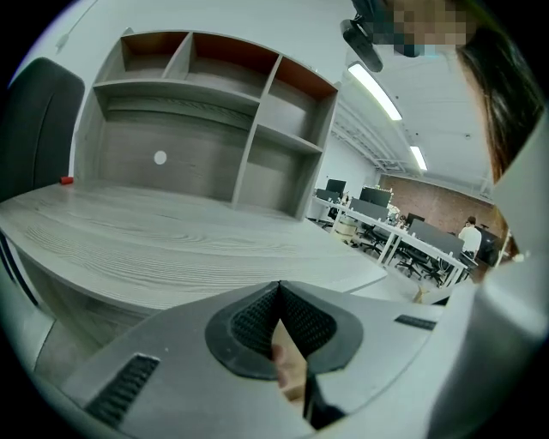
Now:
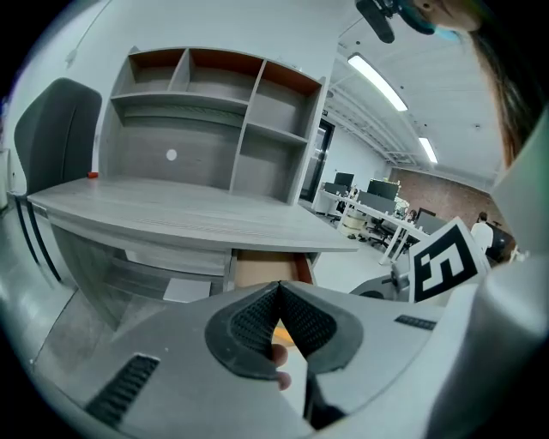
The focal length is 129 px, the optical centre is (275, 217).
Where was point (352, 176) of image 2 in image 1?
[344, 183]
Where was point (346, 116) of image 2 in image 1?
[338, 123]
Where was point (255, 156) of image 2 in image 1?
[262, 164]
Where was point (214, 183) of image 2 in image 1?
[213, 194]
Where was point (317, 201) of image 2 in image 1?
[309, 208]
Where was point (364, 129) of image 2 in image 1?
[355, 136]
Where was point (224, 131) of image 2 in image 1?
[226, 133]
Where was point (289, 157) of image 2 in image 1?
[298, 166]
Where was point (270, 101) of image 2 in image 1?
[280, 102]
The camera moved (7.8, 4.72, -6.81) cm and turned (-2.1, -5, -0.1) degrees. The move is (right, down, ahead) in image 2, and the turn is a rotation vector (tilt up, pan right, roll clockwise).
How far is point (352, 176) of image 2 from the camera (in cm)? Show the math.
Same point in image 1: (344, 183)
Lens distortion: too large to triangulate
Depth by eye ≈ 258.8 cm
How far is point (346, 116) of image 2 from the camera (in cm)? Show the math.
Same point in image 1: (338, 123)
Lens distortion: too large to triangulate
Depth by eye ≈ 250.4 cm
